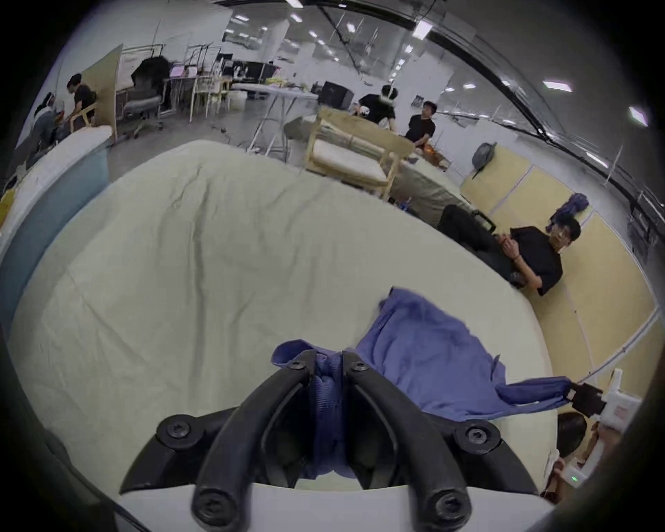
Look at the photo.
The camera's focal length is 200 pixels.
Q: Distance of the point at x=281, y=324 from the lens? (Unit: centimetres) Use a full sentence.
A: Seen from the camera, the point at x=281, y=324 lies at a depth of 28.1 centimetres.
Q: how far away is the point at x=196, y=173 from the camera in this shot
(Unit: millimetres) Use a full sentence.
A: The distance between the lens and the point at x=196, y=173 is 429 millimetres.
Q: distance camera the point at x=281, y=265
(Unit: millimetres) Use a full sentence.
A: Looking through the camera, the point at x=281, y=265 is about 347 millimetres away.
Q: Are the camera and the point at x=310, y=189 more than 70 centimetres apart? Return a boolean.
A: False
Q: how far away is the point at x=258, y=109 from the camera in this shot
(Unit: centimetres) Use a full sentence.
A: The camera is separated from the point at x=258, y=109 by 336.5 centimetres.
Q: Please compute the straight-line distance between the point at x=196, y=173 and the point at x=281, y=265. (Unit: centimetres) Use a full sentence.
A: Going straight from the point at x=196, y=173 to the point at x=281, y=265 covers 39.9 centimetres.
